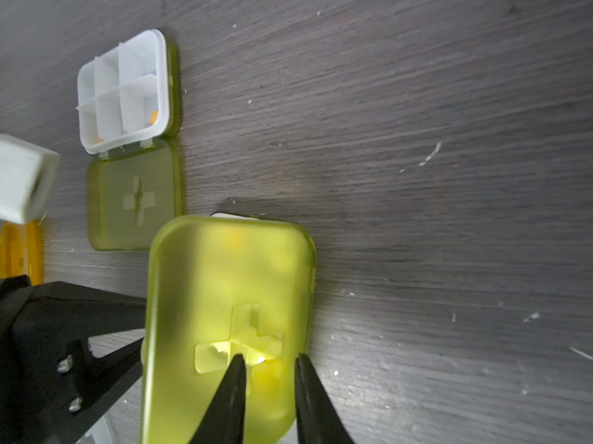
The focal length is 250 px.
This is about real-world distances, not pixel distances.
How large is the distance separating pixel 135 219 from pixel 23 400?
0.394 ft

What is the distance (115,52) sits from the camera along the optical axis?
0.170 m

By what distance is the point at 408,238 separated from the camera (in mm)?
120

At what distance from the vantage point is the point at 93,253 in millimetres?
215

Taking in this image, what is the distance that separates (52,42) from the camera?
0.235m

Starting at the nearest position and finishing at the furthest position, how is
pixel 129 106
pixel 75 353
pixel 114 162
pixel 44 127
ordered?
pixel 75 353
pixel 129 106
pixel 114 162
pixel 44 127

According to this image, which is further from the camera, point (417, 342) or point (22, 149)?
point (417, 342)

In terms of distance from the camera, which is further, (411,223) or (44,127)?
(44,127)

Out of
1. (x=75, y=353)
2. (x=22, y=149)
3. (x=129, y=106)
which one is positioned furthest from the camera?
(x=129, y=106)

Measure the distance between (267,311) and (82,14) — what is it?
30.3cm

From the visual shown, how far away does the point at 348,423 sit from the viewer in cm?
6.4

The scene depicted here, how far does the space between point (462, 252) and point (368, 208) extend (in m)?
0.042

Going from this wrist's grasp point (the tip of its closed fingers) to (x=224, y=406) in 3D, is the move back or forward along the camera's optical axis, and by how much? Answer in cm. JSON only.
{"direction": "back", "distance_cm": 2.9}

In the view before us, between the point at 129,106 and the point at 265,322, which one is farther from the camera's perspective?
the point at 129,106

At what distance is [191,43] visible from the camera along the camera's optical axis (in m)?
0.168

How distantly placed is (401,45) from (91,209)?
0.255 metres

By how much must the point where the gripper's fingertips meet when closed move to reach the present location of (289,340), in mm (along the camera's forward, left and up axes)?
(17, -3, 2)

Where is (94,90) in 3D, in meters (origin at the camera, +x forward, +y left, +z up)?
(0.183, 0.158, 0.096)

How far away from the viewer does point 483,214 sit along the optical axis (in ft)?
0.362

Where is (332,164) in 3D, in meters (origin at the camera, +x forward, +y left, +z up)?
(0.133, -0.018, 0.028)

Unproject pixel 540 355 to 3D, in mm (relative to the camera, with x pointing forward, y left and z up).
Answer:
(104, -94, -48)

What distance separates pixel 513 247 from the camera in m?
0.107

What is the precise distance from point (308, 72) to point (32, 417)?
198 millimetres

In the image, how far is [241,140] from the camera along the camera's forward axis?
15.3 centimetres

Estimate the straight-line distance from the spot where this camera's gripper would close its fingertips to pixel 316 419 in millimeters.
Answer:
34

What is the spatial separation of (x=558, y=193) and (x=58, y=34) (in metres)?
0.397

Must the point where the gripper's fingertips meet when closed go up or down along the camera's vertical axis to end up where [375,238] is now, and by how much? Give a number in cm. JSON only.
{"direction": "up", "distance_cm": 4.3}
